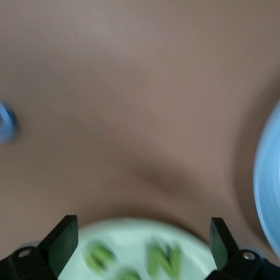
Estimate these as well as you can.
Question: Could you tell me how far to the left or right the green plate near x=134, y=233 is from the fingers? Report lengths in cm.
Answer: Left by 1.1 centimetres.

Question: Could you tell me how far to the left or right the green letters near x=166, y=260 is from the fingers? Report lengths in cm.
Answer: Right by 1.7 centimetres.

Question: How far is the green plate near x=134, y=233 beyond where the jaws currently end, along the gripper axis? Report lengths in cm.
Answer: 3.1 centimetres.

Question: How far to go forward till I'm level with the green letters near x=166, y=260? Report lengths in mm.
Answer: 31 millimetres.

